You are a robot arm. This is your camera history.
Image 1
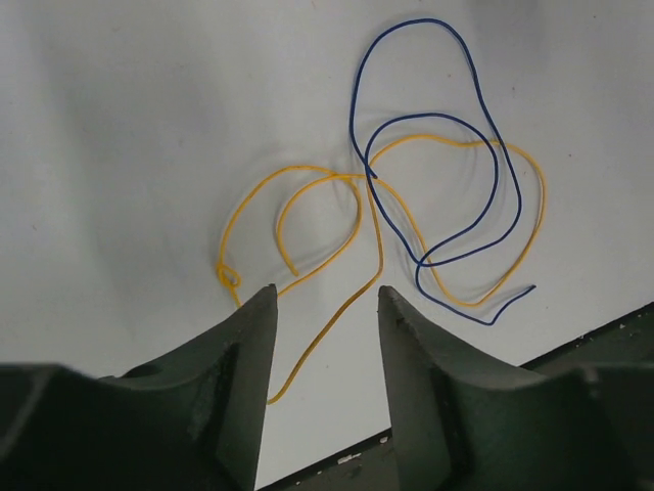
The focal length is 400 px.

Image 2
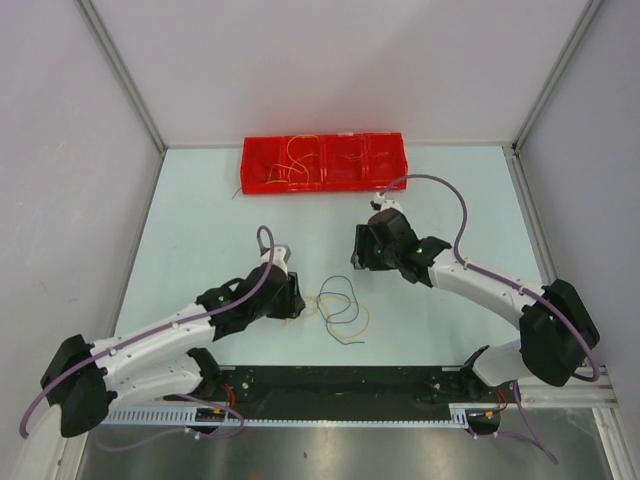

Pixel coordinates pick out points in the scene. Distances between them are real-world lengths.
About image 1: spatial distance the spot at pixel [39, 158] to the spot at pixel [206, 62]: 85 millimetres
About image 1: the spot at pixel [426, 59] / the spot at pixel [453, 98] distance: 27 millimetres
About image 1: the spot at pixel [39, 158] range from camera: 171 millimetres
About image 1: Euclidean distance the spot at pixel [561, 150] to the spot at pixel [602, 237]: 78 millimetres
